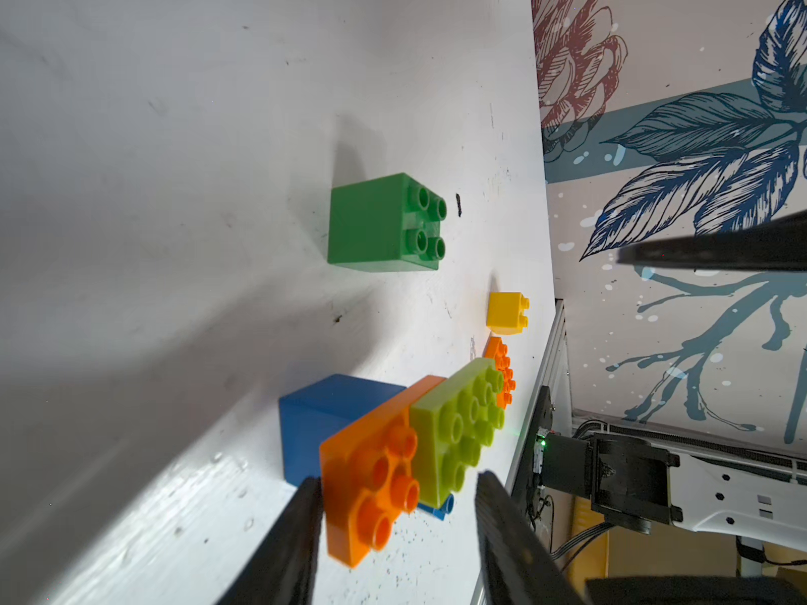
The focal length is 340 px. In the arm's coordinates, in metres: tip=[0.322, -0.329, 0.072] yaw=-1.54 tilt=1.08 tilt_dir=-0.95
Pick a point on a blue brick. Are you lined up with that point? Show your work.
Blue brick: pixel (329, 404)
Spot straight below the gripper: (382, 483)
Error right in the image ≈ 0.010 m (as if seen from straight overhead; perspective puts the point's pixel left of the landing spot)
Error up in the image ≈ 0.015 m
Image right, in the arm's axes = (cos(yaw), sin(yaw)) = (cos(-1.54), sin(-1.54)) = (0.031, -1.000)
Image up, in the arm's axes = (-sin(yaw), cos(yaw)) = (1.000, 0.031)
Move = error right * image right + error up * image up = 0.010 * (0.031, -1.000) + 0.015 * (1.000, 0.031) = (0.015, -0.010) m
Target = tip + move = (0.322, -0.329) + (0.015, -0.010) = (0.337, -0.339) m
Length of the move = sqrt(0.015^2 + (-0.010)^2) = 0.018 m
Lined up (within 0.02 m)? 0.018 < 0.02, so yes
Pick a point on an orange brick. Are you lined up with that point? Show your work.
Orange brick: pixel (369, 484)
Spot straight below the gripper: (382, 483)
Error right in the image ≈ -0.007 m
Error up in the image ≈ 0.002 m
Image right, in the arm's axes = (cos(yaw), sin(yaw)) = (cos(-1.54), sin(-1.54)) = (0.031, -1.000)
Image up, in the arm's axes = (-sin(yaw), cos(yaw)) = (1.000, 0.031)
Move = error right * image right + error up * image up = -0.007 * (0.031, -1.000) + 0.002 * (1.000, 0.031) = (0.002, 0.007) m
Target = tip + move = (0.322, -0.329) + (0.002, 0.007) = (0.324, -0.322) m
Length of the move = sqrt(0.002^2 + 0.007^2) = 0.007 m
Lined up (within 0.02 m)? 0.007 < 0.02, so yes
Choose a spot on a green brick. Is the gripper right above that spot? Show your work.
Green brick: pixel (389, 213)
Spot straight below the gripper: (382, 483)
Error right in the image ≈ 0.026 m
Error up in the image ≈ 0.082 m
Image right, in the arm's axes = (cos(yaw), sin(yaw)) = (cos(-1.54), sin(-1.54)) = (0.031, -1.000)
Image up, in the arm's axes = (-sin(yaw), cos(yaw)) = (1.000, 0.031)
Move = error right * image right + error up * image up = 0.026 * (0.031, -1.000) + 0.082 * (1.000, 0.031) = (0.083, -0.023) m
Target = tip + move = (0.322, -0.329) + (0.083, -0.023) = (0.405, -0.352) m
Length of the move = sqrt(0.083^2 + (-0.023)^2) = 0.086 m
Lined up (within 0.02 m)? 0.086 >= 0.02, so no
